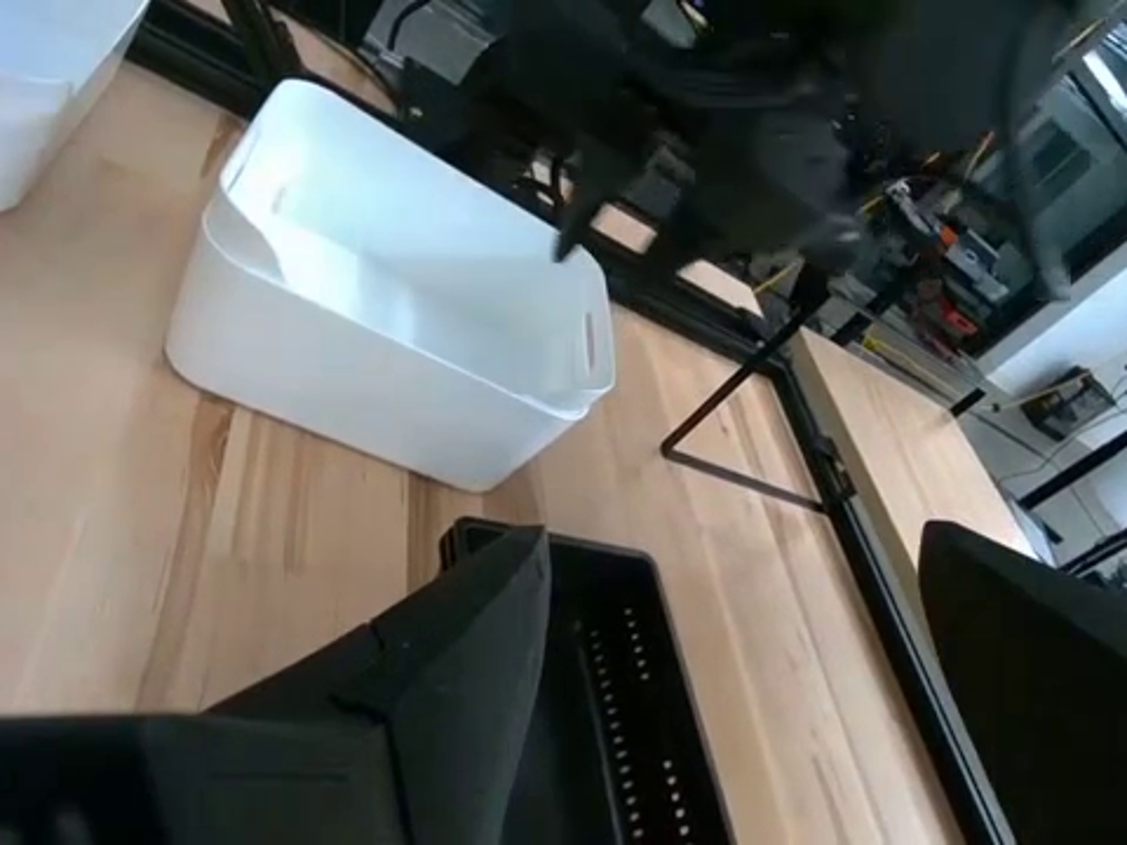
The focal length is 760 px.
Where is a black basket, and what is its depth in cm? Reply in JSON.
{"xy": [618, 785], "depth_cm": 34.7}
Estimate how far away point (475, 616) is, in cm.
7.4
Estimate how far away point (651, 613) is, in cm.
37.2
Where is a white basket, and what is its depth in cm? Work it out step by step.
Location: (336, 350)
Endpoints: (209, 205), (569, 426)
Apparent size = √((569 - 209)² + (426 - 205)²) = 422 px
Actual size ≈ 18.7 cm
Depth = focal length · actual size / apparent size = 760 · 18.7 / 422 = 33.7 cm
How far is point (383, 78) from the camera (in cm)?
66.7
